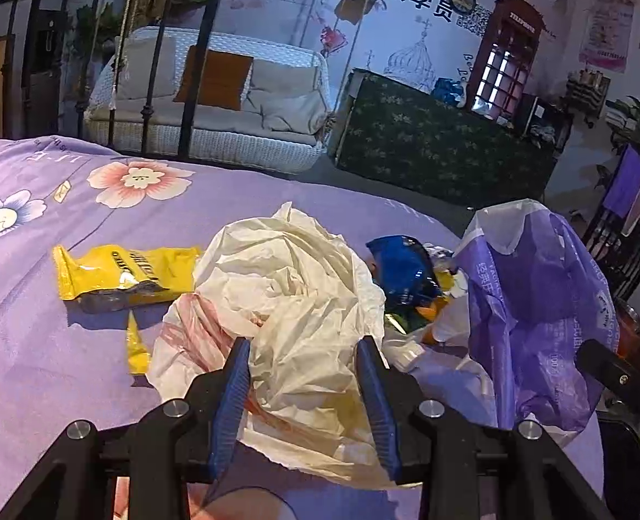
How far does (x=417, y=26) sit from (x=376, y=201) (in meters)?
2.449

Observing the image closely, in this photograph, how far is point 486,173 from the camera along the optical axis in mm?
2408

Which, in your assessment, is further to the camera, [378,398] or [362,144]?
[362,144]

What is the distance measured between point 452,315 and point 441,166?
2.295m

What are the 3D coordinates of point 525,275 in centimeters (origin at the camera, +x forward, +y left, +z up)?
(17.8, -12.5, -0.9)

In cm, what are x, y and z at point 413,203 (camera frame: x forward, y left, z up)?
(221.0, -63.2, 38.4)

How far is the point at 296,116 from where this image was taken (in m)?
1.448

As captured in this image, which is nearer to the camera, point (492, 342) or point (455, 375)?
point (492, 342)

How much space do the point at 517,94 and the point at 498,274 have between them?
3.137 meters

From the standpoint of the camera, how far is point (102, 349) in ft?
0.696

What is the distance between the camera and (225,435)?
7.3 cm

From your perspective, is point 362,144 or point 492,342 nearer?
point 492,342

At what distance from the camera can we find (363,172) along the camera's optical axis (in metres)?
2.344

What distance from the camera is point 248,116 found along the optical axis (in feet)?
4.978

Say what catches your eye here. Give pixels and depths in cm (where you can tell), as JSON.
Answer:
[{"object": "crumpled white plastic bag", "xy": [300, 297], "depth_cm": 13.1}, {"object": "black iron bedframe", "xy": [58, 55], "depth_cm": 104.6}, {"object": "green-covered counter", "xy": [442, 150], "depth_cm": 228.5}, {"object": "yellow wrapper", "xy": [123, 270], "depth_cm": 22.8}, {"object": "white wicker sofa", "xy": [223, 112], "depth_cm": 148.4}, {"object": "purple floral bedspread", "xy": [1, 365]}]

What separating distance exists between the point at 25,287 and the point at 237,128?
1.249 meters

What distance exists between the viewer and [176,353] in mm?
129

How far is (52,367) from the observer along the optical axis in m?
0.179
